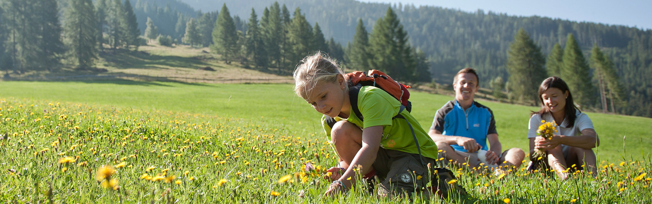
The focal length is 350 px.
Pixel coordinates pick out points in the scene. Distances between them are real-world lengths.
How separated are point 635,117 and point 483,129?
33979 millimetres

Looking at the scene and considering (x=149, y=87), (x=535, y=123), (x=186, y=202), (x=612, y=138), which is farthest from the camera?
(x=149, y=87)

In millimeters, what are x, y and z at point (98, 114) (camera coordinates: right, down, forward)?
(-3506, 186, 5344)

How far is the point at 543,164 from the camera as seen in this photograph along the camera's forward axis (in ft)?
13.7

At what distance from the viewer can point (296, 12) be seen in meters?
58.4

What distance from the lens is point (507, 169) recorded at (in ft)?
13.2

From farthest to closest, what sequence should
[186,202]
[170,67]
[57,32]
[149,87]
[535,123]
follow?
[170,67] → [57,32] → [149,87] → [535,123] → [186,202]

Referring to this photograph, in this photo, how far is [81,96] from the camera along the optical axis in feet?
60.3

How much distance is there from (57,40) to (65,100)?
128ft

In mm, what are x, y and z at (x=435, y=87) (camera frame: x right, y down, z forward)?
(21174, -2865, 67312)

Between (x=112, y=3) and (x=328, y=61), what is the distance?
85391 mm

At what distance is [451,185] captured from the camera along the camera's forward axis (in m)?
2.24

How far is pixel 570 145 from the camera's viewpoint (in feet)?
12.4

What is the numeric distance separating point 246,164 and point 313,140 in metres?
2.77

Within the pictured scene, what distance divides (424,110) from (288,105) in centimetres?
811

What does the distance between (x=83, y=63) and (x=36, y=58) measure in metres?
5.58

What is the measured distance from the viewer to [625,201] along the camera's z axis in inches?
91.9

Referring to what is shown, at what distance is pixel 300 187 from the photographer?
2.43m

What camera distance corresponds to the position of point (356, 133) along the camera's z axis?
2.73 meters

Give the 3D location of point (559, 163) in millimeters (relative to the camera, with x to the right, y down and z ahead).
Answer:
(2562, 670, 3814)

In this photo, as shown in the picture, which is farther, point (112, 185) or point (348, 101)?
point (348, 101)

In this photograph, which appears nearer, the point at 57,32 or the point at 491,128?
the point at 491,128

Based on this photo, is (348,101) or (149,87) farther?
(149,87)
